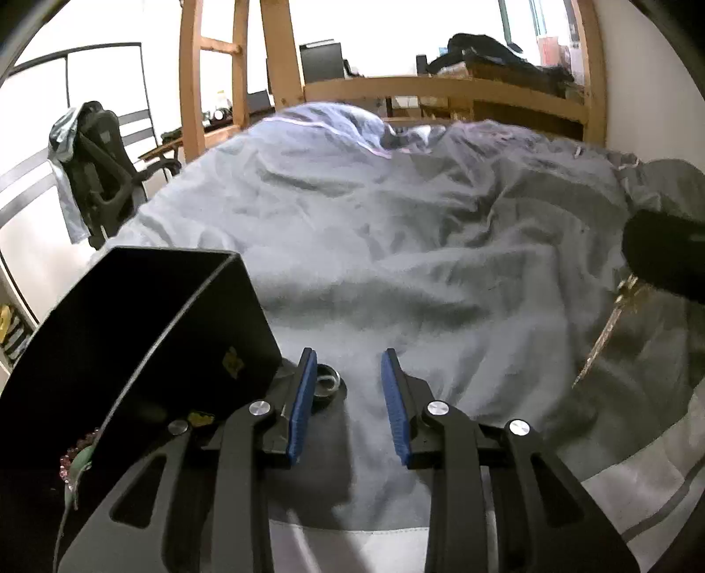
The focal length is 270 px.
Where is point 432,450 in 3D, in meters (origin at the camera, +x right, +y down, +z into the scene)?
(0.022, 0.043, 0.064)

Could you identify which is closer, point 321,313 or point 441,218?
point 321,313

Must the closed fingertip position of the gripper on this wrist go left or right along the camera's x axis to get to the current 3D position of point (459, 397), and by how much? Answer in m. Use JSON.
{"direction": "right", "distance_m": 0.051}

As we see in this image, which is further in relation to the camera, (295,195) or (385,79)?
(385,79)

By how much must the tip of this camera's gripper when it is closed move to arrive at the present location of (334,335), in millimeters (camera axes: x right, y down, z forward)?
(-8, -13, 12)

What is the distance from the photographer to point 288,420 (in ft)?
0.241

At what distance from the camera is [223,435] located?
0.062 meters

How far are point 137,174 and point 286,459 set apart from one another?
1391 millimetres

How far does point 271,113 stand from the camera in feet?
4.512

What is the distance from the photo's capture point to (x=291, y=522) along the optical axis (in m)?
0.076

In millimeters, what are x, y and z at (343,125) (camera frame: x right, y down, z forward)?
(-13, -307, 431)

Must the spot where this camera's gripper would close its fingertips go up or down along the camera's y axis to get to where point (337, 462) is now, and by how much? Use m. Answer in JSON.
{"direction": "down", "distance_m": 0.034}

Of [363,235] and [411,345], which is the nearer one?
[411,345]

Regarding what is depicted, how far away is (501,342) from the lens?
0.129 meters

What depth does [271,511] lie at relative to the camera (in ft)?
0.262

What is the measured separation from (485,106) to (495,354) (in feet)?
3.047

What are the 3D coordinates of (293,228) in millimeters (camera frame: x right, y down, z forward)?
(-50, -57, 229)

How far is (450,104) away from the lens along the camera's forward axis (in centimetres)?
92.6

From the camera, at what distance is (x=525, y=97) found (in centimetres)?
55.6

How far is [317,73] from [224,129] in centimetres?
126.9

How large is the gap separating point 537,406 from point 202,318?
0.145 meters

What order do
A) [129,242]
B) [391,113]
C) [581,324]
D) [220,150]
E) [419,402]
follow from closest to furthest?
[419,402], [581,324], [129,242], [220,150], [391,113]

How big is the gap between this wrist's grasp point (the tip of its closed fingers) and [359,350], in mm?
10

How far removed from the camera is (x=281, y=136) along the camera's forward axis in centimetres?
35.3

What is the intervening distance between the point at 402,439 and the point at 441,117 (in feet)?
5.302

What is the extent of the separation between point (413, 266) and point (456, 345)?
0.059m

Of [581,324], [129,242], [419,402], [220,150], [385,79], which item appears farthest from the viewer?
[385,79]
